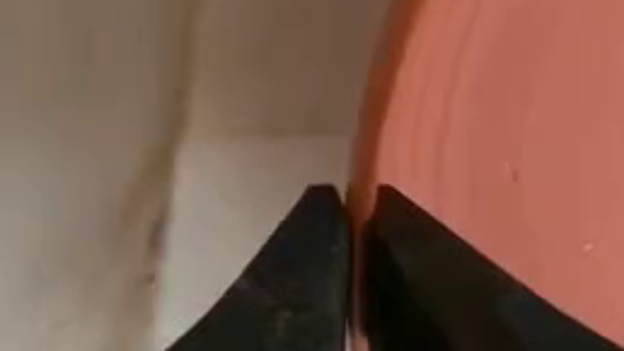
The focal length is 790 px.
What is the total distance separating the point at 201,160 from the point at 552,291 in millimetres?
61

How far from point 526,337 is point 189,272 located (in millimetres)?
82

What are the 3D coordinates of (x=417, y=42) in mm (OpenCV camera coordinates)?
(13, -17, 98)

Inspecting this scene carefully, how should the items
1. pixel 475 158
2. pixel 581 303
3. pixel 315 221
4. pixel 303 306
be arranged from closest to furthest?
pixel 303 306 → pixel 315 221 → pixel 475 158 → pixel 581 303

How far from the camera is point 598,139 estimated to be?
0.125 meters

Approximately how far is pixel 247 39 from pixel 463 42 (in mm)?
38

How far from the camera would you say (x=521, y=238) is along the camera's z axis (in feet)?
0.407

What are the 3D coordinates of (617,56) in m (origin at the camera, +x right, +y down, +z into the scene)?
(0.047, -0.018, 0.120)

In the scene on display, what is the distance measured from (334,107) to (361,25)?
1.6 centimetres

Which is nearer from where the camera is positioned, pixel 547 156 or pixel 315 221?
pixel 315 221

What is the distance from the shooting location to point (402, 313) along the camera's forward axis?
0.263 feet

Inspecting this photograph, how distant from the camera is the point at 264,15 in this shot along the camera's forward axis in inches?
4.99

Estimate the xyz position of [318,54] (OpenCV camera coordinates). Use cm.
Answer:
(0.1, -2.1, 13.6)

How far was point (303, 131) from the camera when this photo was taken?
0.461 feet

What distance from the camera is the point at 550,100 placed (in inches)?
4.65

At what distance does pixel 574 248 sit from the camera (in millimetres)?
131

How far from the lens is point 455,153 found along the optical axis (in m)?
0.112

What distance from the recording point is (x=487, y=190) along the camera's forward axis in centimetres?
11.7

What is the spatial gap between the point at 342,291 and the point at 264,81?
2.37 inches

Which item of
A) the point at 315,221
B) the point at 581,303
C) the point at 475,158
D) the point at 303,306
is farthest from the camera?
the point at 581,303

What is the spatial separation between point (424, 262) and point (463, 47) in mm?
36

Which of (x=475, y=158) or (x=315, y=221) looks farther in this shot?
(x=475, y=158)
